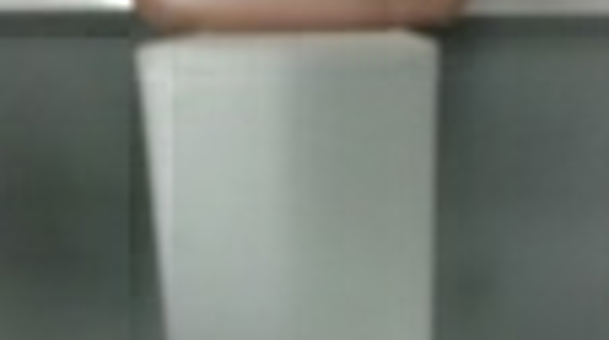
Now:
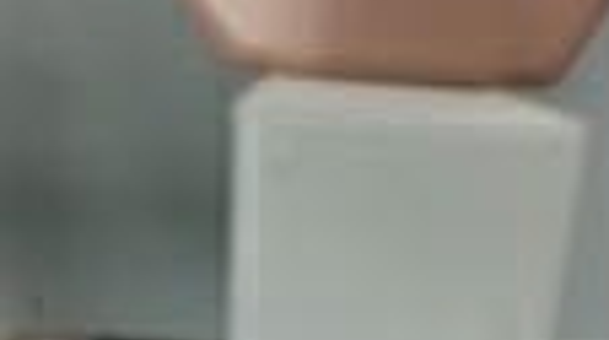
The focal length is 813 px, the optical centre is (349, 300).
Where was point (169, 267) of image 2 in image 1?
out of view
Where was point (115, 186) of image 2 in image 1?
[131, 293]
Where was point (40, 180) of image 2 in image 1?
[48, 288]
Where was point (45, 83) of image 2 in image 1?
[56, 185]
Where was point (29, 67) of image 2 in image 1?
[39, 168]
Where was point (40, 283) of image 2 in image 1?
out of view
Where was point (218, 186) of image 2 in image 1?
hidden
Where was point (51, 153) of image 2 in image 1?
[60, 259]
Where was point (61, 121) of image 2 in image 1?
[73, 225]
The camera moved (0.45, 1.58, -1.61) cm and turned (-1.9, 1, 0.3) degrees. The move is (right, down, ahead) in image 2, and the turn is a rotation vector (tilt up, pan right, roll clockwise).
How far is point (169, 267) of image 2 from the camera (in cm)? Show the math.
Same point in image 1: out of view, so can't triangulate
Depth by eye ≈ 15.8 cm
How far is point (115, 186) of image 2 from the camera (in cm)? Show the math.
Same point in image 1: (131, 293)
Lens distortion: small
Without the rotation = (131, 293) rotated by (1.9, -1, -0.3) degrees = (115, 267)
Parallax in y = 267 − 186 = 81 px
Pixels from centre = 267 − 300 = -33 px
Depth = (focal length × move down − pixels from centre × move ahead) / parallax = (813 × 1.58 − (-33) × (-1.61)) / 81 = (1284.54 − 53.13) / 81 = 1231.41 / 81 = 15.2 cm
